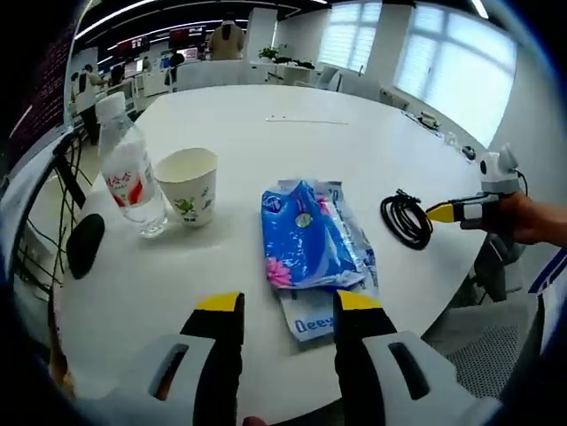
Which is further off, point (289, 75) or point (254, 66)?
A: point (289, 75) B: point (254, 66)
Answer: A
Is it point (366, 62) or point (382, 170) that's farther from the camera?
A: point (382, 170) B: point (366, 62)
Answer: B
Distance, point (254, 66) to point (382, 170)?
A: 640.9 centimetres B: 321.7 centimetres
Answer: B
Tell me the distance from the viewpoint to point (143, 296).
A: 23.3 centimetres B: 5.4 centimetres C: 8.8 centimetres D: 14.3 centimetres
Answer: D
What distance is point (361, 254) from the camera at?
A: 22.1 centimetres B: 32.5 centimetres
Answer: A
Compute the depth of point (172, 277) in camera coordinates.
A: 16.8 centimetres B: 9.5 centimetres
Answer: A
